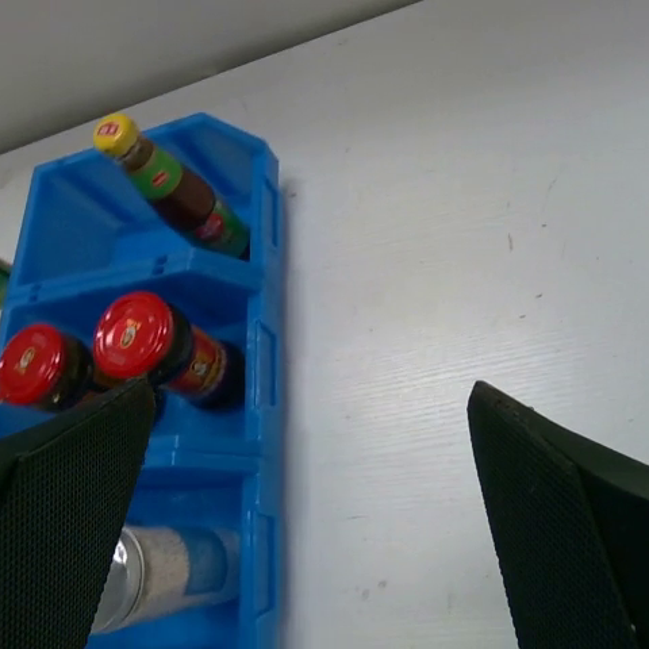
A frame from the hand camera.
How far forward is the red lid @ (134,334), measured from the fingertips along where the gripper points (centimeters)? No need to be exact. 16
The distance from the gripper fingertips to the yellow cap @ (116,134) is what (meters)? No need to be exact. 0.32
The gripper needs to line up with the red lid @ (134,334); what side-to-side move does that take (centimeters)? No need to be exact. left 14
